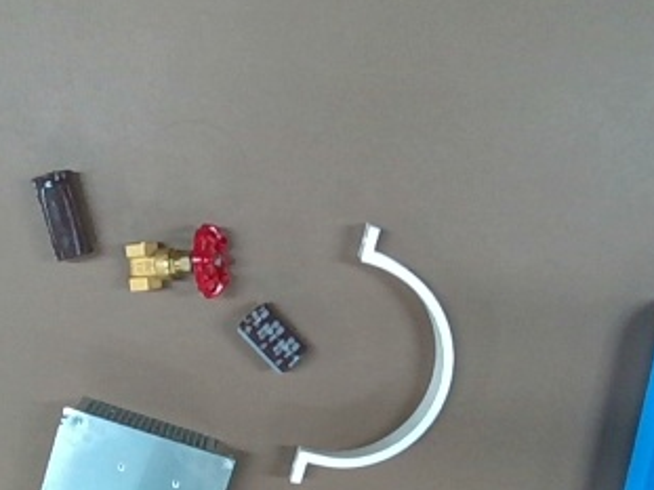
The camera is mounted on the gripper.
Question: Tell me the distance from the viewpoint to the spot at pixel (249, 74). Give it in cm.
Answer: 59

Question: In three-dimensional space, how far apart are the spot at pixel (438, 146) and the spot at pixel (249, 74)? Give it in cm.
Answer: 14

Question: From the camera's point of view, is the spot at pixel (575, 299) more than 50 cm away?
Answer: Yep.

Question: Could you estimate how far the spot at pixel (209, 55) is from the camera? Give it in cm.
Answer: 59

